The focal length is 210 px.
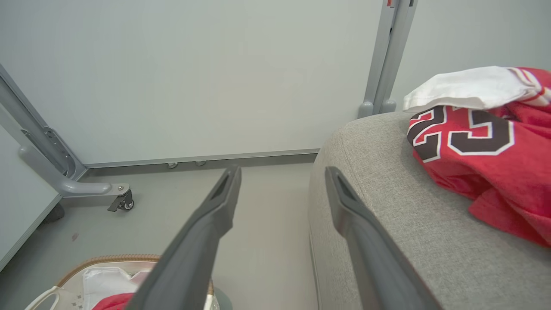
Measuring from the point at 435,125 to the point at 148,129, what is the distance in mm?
693

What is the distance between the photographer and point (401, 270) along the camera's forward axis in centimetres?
5.7

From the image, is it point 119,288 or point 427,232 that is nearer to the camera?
point 427,232

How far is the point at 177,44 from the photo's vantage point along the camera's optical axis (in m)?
0.490

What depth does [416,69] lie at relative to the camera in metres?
0.540

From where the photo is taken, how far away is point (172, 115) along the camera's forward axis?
1.987 feet

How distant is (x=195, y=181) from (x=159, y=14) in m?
0.487

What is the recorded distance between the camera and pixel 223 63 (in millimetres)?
520

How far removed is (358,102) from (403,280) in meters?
0.605

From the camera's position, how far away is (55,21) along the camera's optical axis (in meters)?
0.442

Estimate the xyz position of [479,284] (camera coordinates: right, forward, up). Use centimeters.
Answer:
(14.6, 14.2, -9.3)

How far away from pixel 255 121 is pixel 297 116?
125 mm

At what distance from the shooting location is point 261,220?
0.592 m

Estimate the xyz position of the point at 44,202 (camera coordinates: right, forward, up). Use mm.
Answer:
(-646, 559, -136)

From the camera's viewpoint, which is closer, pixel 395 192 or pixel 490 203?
pixel 490 203

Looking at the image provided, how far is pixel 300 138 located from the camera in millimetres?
668

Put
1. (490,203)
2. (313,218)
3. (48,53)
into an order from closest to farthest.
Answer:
(490,203) < (313,218) < (48,53)

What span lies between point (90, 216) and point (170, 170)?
0.272m

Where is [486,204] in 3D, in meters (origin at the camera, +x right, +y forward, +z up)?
(0.171, 0.163, -0.041)

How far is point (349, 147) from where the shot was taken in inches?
11.80

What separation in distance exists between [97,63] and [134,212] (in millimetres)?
430

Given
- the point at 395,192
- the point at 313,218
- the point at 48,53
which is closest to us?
the point at 395,192

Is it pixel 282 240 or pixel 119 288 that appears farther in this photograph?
pixel 282 240
